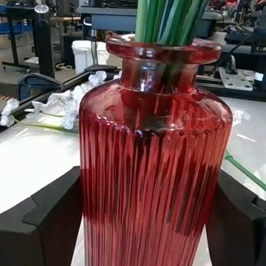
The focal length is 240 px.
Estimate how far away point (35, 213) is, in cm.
6.4
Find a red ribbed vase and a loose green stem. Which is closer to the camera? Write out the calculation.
Red ribbed vase: pixel (153, 163), depth ≈ 7.0 cm
Loose green stem: pixel (261, 185), depth ≈ 21.5 cm
Comparison: 7.0 < 21.5
Closer: red ribbed vase
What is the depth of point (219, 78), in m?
0.565
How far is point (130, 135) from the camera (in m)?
0.068
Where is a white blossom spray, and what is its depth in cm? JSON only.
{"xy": [69, 114], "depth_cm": 29.6}
